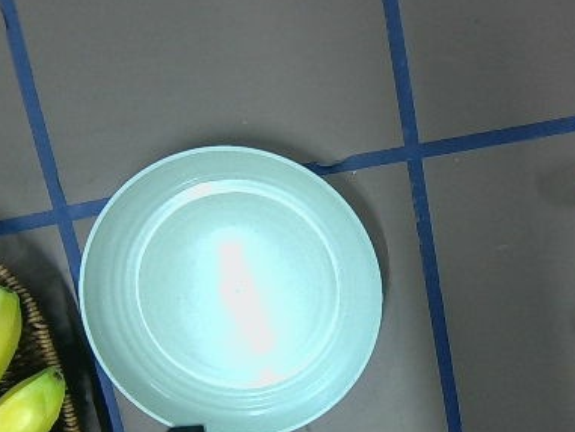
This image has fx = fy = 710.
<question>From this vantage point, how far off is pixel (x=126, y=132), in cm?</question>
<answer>47.8 centimeters</answer>
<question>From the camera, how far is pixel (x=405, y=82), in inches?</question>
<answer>17.9 inches</answer>
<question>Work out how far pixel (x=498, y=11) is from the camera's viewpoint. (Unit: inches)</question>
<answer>17.4 inches</answer>
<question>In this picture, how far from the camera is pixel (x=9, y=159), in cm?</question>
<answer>48.9 centimeters</answer>
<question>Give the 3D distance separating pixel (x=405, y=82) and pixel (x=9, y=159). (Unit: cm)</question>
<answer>26.3 centimeters</answer>
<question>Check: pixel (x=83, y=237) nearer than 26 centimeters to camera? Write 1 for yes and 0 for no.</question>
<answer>0</answer>
